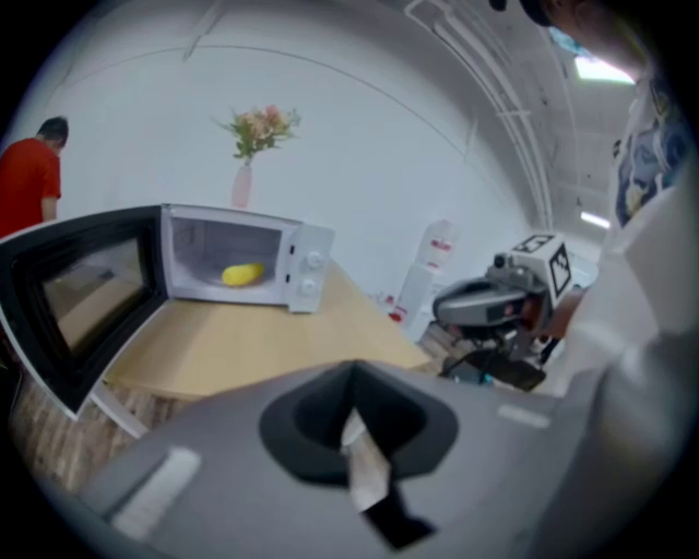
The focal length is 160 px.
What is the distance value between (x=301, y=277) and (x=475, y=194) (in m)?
2.329

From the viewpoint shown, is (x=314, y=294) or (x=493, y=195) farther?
(x=493, y=195)

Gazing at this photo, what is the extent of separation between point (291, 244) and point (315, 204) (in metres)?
0.766

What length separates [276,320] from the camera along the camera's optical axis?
0.401 m

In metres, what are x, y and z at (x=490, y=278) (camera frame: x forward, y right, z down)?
(0.199, 0.205, 0.000)

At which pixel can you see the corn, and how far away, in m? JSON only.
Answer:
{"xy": [240, 274], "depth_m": 0.377}

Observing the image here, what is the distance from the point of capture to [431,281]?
4.630ft

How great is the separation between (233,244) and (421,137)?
1.622 meters

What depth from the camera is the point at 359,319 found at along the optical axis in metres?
0.523

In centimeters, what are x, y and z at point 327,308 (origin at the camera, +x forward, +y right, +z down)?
(53.1, -7.7, 9.6)

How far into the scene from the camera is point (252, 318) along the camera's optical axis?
377 mm

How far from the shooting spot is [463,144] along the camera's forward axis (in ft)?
4.219

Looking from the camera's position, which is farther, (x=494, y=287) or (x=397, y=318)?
(x=397, y=318)

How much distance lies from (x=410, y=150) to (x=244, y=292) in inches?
60.35

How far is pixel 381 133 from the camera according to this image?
3.232 feet

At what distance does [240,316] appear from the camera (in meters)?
0.369

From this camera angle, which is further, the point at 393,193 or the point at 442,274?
the point at 442,274

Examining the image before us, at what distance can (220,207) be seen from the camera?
11.34 inches
